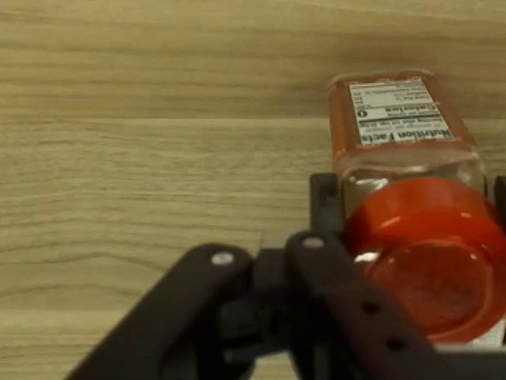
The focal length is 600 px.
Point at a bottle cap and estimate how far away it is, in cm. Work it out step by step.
Position in the image: (428, 234)
Edges: (379, 190), (504, 315)
Span in the image = √((504 - 379)² + (315 - 190)²) = 177 px
Physical span ≈ 4.3 cm
Depth = focal length × physical span / span in the image = 600 × 4.3 / 177 = 14.6 cm
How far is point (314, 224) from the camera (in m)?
0.140
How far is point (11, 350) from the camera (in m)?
0.319
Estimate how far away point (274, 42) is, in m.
0.252
